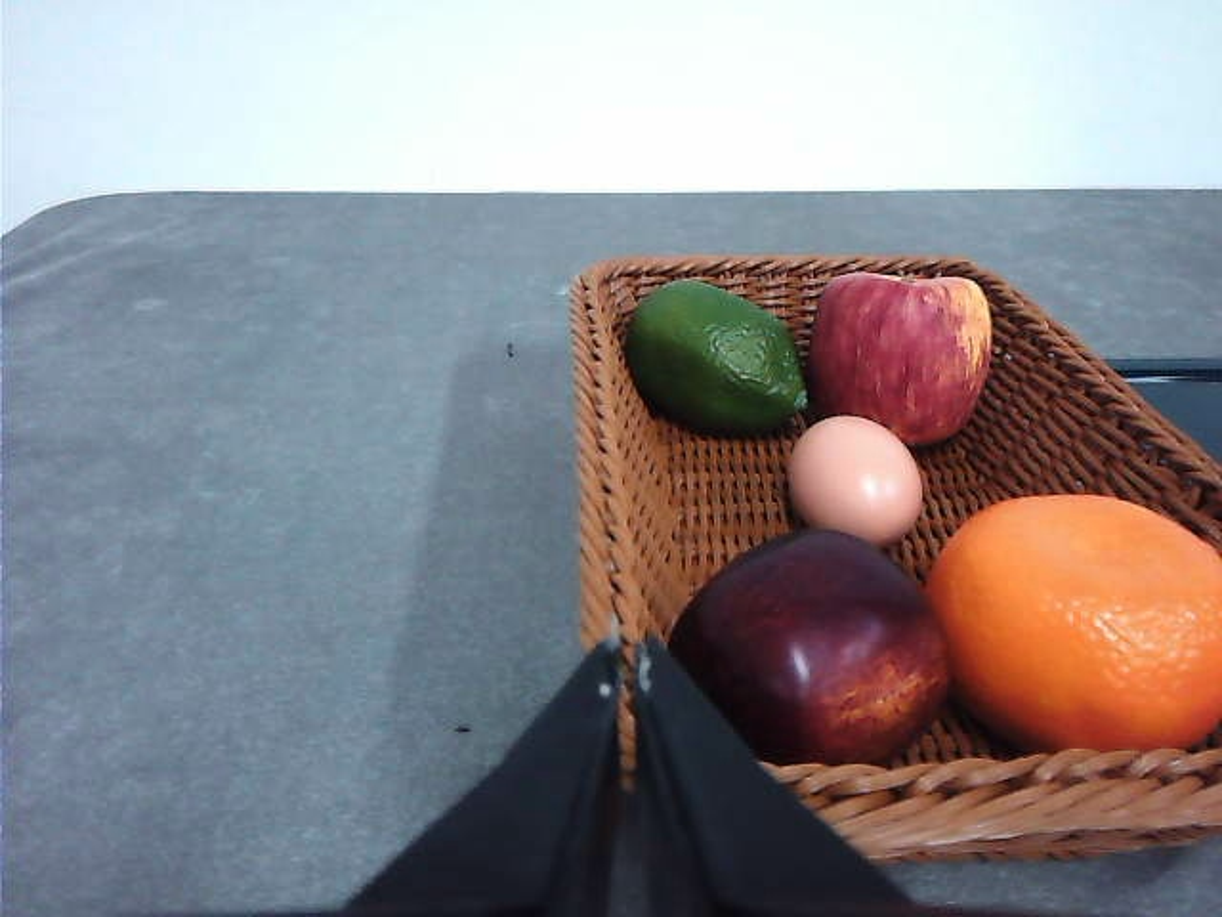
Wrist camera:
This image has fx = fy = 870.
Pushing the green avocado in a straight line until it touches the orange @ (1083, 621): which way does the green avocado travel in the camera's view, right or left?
right
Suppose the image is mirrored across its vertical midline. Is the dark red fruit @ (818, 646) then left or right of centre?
left
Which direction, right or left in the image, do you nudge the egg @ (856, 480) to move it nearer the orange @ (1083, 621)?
right
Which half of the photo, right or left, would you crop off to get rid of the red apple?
right
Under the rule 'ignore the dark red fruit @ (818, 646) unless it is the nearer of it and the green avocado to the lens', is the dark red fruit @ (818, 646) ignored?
no
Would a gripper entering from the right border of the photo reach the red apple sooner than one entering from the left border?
yes
